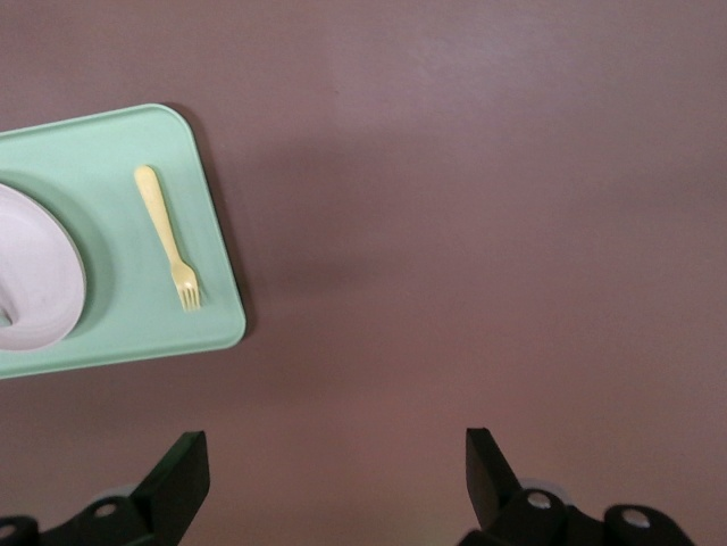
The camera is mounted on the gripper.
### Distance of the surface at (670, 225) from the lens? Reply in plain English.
The camera is separated from the surface at (670, 225) by 44.2cm.

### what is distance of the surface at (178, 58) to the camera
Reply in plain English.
Along the camera's viewing axis, the surface at (178, 58) is 40.5cm out.

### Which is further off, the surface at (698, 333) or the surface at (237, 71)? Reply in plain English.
Between the surface at (698, 333) and the surface at (237, 71), the one lying at greater depth is the surface at (698, 333).

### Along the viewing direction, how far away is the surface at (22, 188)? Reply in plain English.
From where the picture was taken, the surface at (22, 188) is about 45.3cm away.

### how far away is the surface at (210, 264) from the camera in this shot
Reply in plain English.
Judging by eye, the surface at (210, 264) is 47.4cm from the camera.

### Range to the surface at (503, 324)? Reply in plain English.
The z-distance from the camera to the surface at (503, 324) is 48.9cm.

